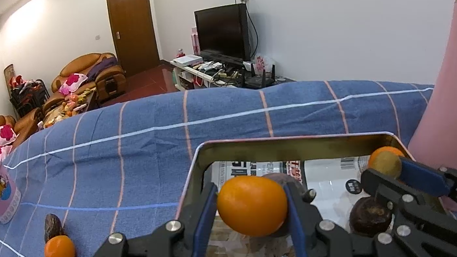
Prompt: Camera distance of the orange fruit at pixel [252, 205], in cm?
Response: approximately 9.4 centimeters

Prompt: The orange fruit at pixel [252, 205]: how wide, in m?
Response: approximately 0.037 meters

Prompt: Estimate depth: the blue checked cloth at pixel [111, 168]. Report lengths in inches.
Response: approximately 7.8 inches

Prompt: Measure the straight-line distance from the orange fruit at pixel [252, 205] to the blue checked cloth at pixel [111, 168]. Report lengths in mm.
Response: approximately 199 millimeters

